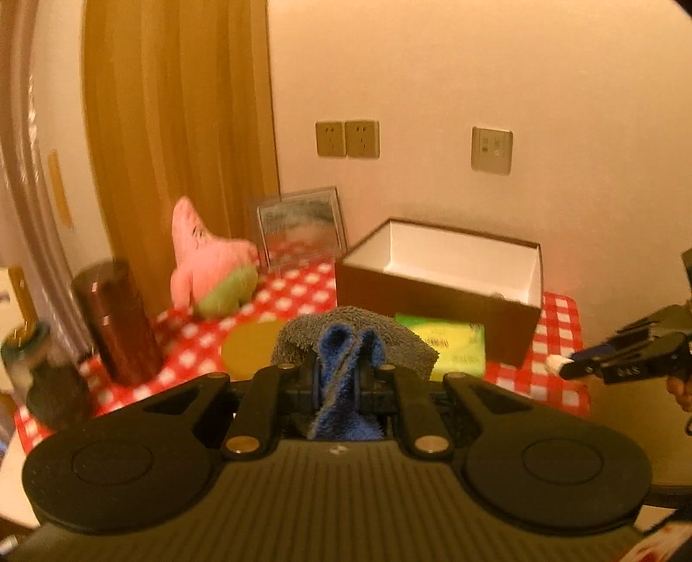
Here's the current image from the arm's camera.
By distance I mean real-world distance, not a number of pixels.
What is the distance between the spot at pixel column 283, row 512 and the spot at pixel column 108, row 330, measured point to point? Close to 487 mm.
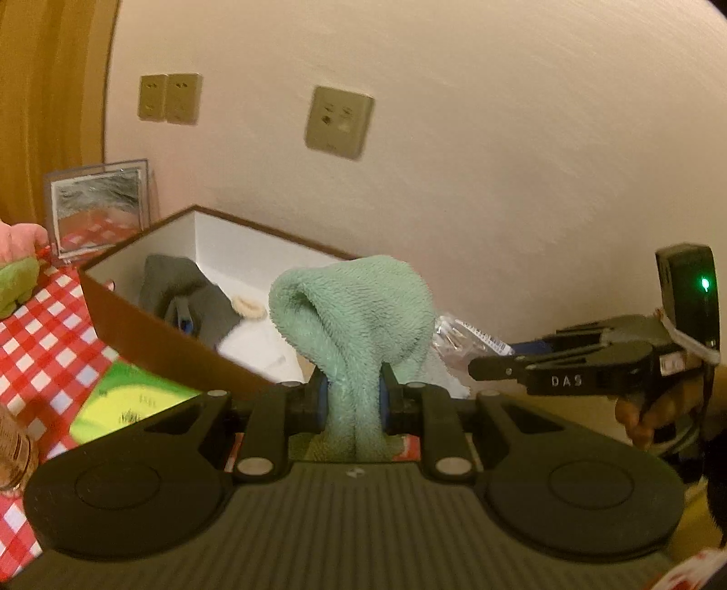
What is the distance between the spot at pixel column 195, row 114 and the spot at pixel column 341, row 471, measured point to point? Close to 587 mm.
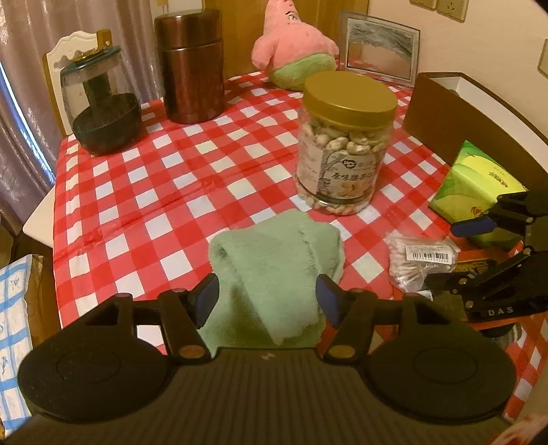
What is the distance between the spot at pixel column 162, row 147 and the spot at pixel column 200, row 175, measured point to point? Close to 100 mm.
